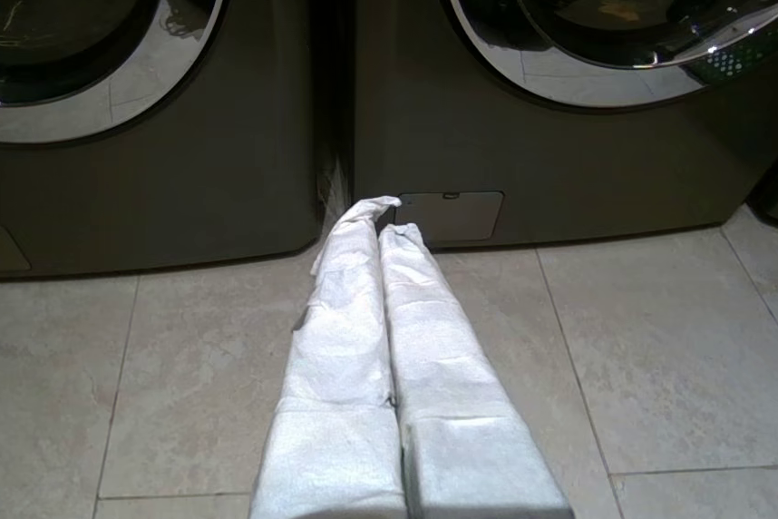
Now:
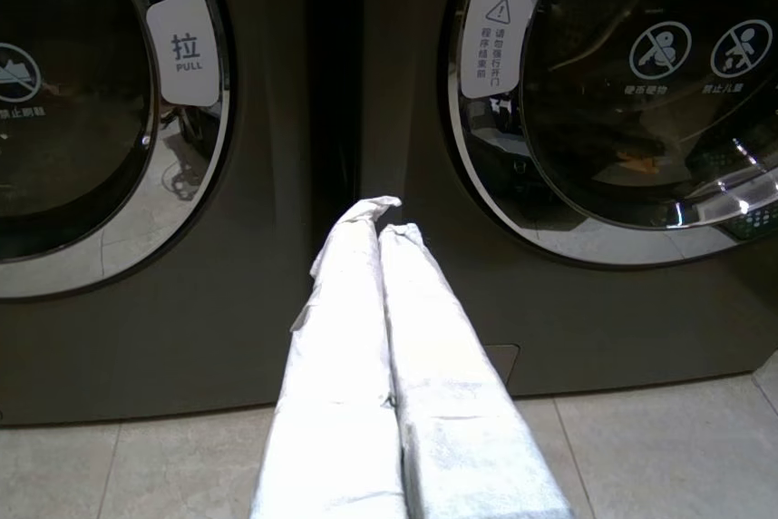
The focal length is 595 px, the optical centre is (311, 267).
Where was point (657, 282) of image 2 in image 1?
[632, 128]
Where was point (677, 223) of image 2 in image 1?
[650, 63]
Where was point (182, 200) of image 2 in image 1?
[190, 43]
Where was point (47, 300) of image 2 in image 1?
[69, 147]
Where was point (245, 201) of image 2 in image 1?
[248, 45]
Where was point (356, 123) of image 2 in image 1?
out of view
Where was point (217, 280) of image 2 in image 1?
[224, 127]
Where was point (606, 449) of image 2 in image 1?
[580, 290]
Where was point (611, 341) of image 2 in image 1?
[589, 189]
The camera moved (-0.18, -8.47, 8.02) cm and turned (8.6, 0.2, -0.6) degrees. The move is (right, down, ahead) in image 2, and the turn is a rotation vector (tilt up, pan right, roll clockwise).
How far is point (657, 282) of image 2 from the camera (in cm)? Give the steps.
Same point in image 1: (632, 128)
Lens distortion: too large to triangulate
Estimated depth ≈ 75.2 cm
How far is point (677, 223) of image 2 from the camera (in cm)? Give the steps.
Same point in image 1: (650, 63)
Lens distortion: too large to triangulate
Estimated depth ≈ 67.0 cm
